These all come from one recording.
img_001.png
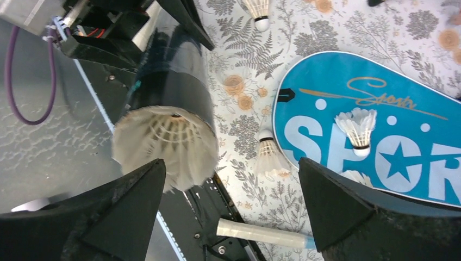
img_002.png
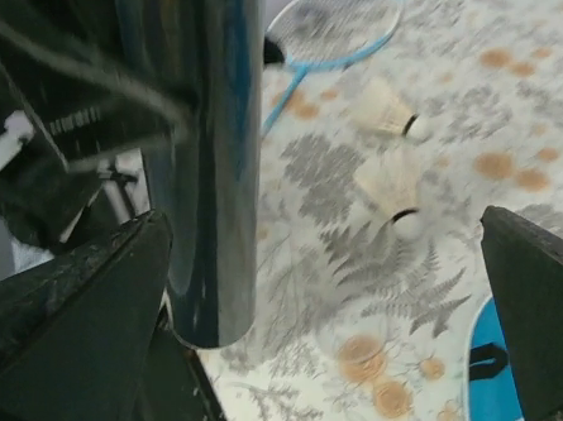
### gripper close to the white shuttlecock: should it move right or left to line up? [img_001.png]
left

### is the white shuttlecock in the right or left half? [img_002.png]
right

